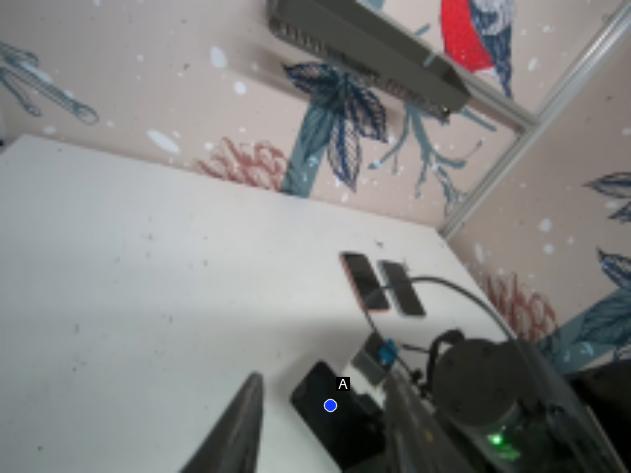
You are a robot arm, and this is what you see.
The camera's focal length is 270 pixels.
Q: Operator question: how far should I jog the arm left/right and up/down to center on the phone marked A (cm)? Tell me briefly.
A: 1.2 cm right and 23.2 cm down, roughly.
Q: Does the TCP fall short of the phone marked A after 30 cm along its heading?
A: no
